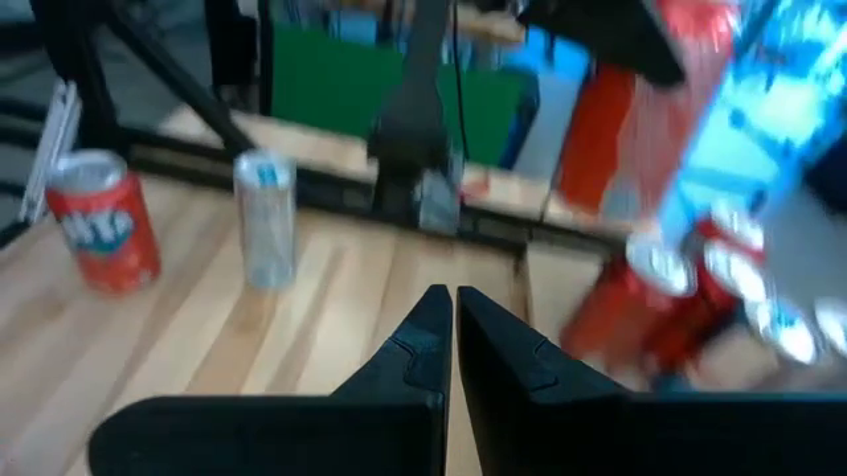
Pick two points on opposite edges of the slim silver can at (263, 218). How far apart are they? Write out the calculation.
True size ≈ 4.6 cm
Opposite edges: (240, 218), (294, 218)
Size in pixels = 294 − 240 = 54 px
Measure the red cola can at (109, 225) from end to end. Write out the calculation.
True size ≈ 12.7 cm
Opposite edges: (74, 152), (139, 286)
Size in pixels = √((139 − 74)² + (286 − 152)²) = 149 px
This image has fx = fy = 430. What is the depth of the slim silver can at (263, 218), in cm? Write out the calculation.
Depth = focal length × true size ÷ size in pixels = 430 × 4.6 ÷ 54 = 36.6 cm
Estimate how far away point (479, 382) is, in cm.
8.2
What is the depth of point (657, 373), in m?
0.370
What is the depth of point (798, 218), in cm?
245.7
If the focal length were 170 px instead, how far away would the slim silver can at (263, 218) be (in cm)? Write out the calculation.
Depth = focal length × true size ÷ size in pixels = 170 × 4.6 ÷ 54 = 14.5 cm
